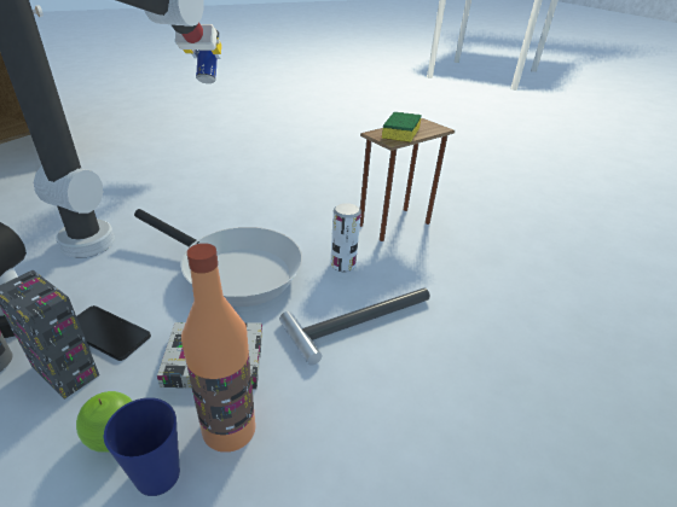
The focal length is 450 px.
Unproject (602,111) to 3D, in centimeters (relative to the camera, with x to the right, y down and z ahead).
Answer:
(98.0, -53.0, 188.1)

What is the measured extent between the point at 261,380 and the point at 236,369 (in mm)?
191

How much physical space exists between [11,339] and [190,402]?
36.1cm

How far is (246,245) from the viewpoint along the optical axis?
3.210 feet

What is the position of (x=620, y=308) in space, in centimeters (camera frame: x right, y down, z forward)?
(50.8, 10.4, 89.3)

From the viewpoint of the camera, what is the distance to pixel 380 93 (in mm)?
2025

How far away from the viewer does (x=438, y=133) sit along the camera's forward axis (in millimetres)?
978

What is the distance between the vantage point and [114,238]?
0.98 metres

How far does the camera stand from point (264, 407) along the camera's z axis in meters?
0.65

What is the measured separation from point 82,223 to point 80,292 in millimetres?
164

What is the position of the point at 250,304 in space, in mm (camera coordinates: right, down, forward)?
(-168, 97, 825)

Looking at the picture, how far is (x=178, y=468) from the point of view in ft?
1.76

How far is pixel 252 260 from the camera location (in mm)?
946

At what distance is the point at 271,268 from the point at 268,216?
22.3 cm

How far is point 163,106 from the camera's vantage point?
71.03 inches

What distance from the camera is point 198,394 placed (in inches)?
20.56
